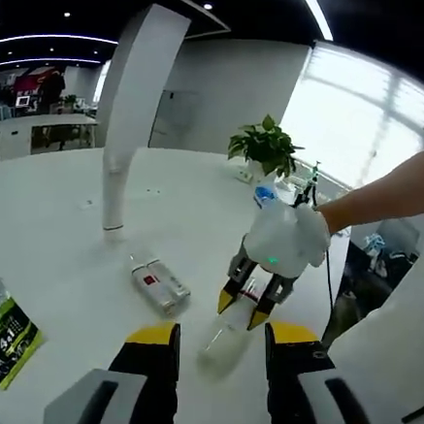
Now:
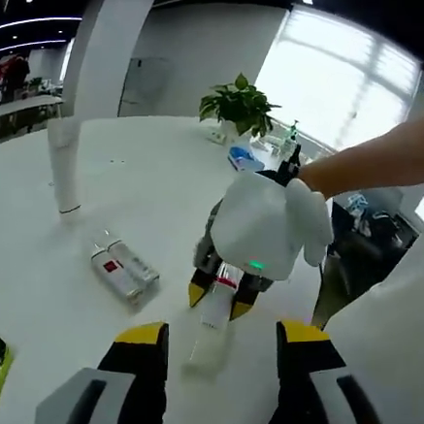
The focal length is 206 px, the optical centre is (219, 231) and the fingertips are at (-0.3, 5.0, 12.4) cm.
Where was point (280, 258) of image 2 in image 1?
[291, 259]
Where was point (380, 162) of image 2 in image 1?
[384, 197]
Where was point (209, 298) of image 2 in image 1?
[234, 306]
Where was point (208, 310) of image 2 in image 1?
[231, 316]
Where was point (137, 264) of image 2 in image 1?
[173, 282]
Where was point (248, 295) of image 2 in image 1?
[266, 305]
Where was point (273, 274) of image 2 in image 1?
[285, 270]
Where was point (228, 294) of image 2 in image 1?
[250, 305]
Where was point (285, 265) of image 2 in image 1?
[295, 264]
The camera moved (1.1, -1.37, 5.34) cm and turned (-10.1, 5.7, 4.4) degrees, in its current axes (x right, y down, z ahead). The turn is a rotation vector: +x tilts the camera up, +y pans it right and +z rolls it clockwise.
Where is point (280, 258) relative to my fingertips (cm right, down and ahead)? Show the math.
In image 1: (291, 259)
Lens distortion: too large to triangulate
Depth by eye ~ 13.4 cm
Right of the camera ~ 4.1 cm
Down from the camera ~ 1.9 cm
From the fingertips = (right, down, depth) - fingertips = (4.1, 1.9, 13.4) - (-0.3, 5.0, 12.4) = (4.4, -3.1, 1.0) cm
Between the fingers? no
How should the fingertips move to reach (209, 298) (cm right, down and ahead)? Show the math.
In image 1: (234, 306)
Lens distortion: too large to triangulate
Depth by eye ~ 24.0 cm
Right of the camera ~ -1.3 cm
Down from the camera ~ 8.2 cm
From the fingertips = (right, down, depth) - fingertips = (-1.3, 8.2, 24.0) - (-0.3, 5.0, 12.4) = (-1.0, 3.2, 11.6) cm
Between the fingers? no
